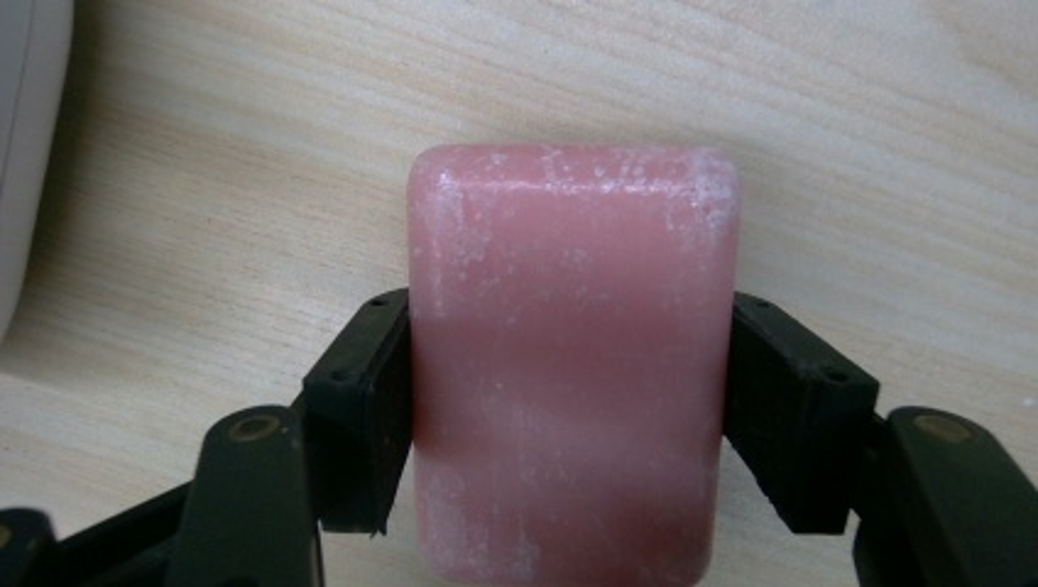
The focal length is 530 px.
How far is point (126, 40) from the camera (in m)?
0.109
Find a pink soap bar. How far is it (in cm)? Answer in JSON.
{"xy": [574, 238], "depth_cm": 7.4}
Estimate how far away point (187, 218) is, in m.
0.114
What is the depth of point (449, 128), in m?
0.107
